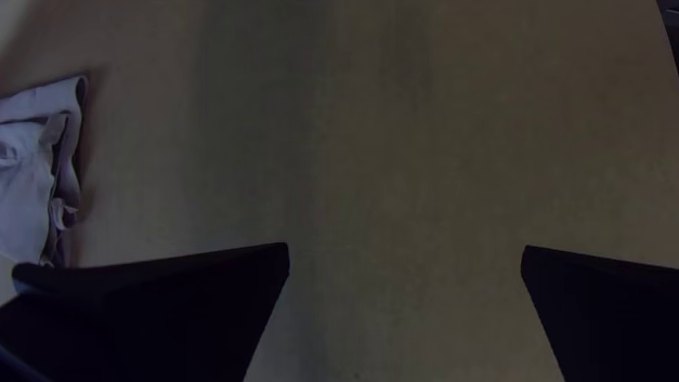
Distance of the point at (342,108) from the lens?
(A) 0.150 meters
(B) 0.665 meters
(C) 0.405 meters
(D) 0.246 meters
D
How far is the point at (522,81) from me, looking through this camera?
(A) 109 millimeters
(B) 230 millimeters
B
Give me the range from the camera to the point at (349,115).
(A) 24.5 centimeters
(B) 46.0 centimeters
A
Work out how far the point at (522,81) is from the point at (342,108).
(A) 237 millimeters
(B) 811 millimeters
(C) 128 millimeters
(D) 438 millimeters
C
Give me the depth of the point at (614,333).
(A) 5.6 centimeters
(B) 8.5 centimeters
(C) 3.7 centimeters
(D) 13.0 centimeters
A
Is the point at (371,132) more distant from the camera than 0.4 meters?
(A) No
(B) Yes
A
